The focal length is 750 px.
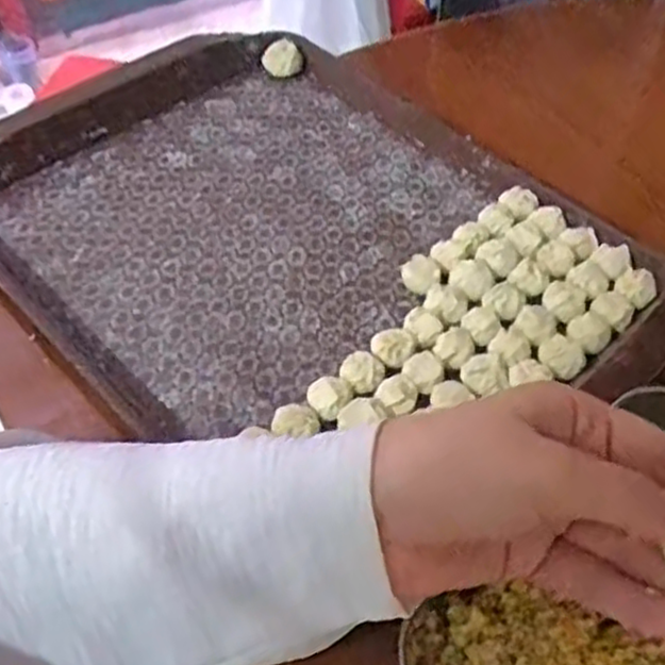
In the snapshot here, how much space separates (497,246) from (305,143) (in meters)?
0.171

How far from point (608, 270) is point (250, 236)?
22.2 cm

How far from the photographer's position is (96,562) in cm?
28.0

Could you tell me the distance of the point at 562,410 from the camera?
264mm

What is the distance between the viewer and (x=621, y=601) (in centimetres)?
25.5

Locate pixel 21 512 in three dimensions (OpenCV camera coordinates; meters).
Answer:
(-0.117, 0.068, 0.288)

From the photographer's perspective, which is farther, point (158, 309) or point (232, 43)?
point (232, 43)

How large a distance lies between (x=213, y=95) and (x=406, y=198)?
17.5 centimetres

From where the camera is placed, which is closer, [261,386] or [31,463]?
[31,463]

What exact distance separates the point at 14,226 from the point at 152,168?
9.7cm

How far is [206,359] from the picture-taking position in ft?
1.378

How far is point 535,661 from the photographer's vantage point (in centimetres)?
28.0

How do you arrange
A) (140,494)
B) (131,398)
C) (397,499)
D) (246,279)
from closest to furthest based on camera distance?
1. (397,499)
2. (140,494)
3. (131,398)
4. (246,279)

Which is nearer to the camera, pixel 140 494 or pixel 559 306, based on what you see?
pixel 140 494

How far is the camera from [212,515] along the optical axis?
259 millimetres

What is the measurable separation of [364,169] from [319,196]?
1.78 inches

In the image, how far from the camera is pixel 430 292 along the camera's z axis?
1.424ft

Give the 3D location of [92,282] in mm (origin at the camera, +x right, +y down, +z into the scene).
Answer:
(-144, -30, 458)

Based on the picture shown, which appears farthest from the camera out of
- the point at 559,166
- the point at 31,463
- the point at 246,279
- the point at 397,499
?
the point at 559,166

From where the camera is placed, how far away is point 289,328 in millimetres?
433

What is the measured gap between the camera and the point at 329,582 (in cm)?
25.4

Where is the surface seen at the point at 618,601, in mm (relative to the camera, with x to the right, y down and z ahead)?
(100, 94, 256)

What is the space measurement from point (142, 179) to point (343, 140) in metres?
0.145
